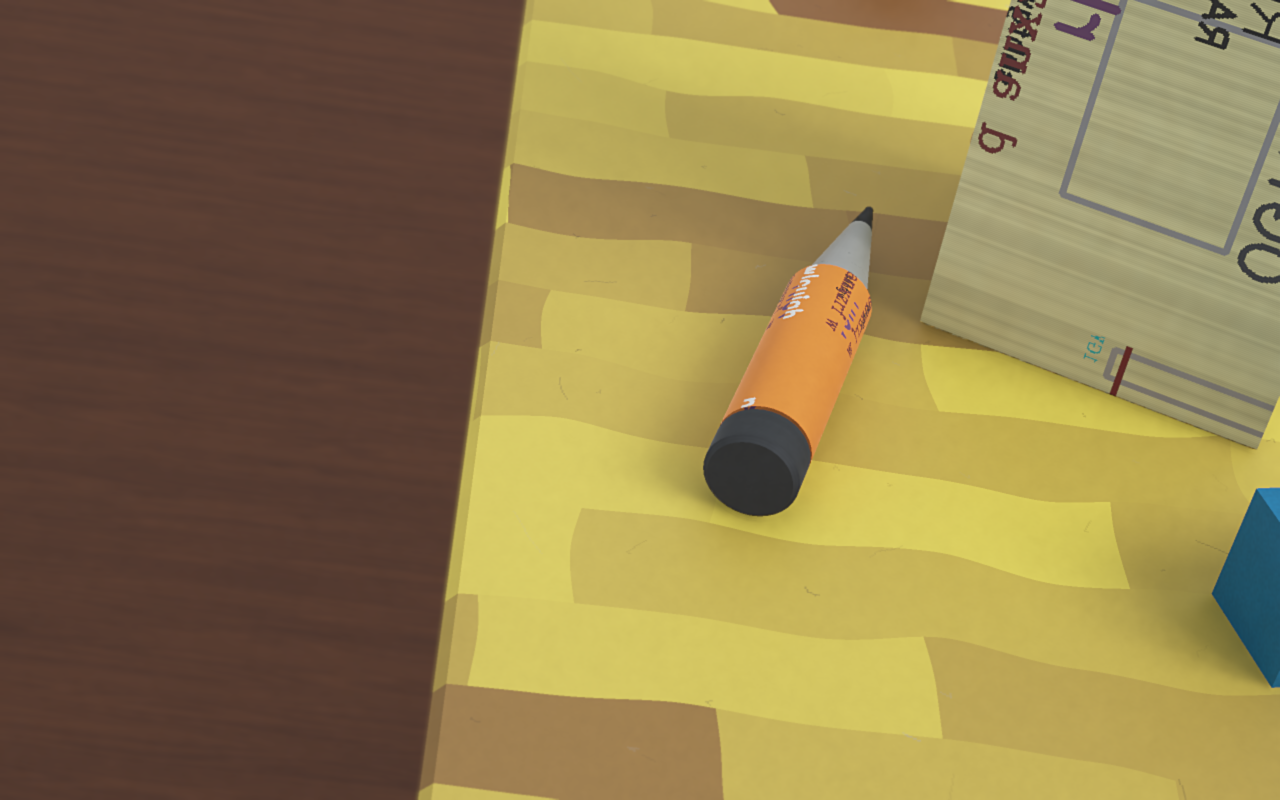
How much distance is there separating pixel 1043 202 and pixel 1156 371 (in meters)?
0.04

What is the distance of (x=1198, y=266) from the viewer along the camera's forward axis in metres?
0.40

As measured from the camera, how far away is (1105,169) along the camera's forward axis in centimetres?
40.0

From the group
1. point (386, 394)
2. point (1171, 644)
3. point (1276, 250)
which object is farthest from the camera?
point (386, 394)

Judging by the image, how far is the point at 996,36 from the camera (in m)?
0.55

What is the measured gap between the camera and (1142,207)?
1.316 ft

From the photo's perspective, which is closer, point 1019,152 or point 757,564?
point 757,564

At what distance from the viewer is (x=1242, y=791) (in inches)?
13.48

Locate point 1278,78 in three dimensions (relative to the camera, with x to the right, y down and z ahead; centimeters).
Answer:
(11.3, -5.7, 37.7)

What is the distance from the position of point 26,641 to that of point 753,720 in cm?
129.4

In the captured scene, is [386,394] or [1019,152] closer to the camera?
[1019,152]

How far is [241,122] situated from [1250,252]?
1844mm

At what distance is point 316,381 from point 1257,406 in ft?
4.84

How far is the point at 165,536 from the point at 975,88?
1228mm

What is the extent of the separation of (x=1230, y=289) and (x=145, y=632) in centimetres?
127.1

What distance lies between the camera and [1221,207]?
1.294 feet

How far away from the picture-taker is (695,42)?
1.701 ft

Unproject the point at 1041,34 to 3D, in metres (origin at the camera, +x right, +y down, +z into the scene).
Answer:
(0.074, -0.067, 0.392)

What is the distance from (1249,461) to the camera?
1.361 feet

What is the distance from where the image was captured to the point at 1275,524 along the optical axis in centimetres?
36.1

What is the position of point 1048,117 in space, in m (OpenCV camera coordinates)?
(0.077, -0.053, 0.400)

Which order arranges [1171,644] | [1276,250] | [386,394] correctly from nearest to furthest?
1. [1171,644]
2. [1276,250]
3. [386,394]

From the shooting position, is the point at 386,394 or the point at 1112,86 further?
the point at 386,394
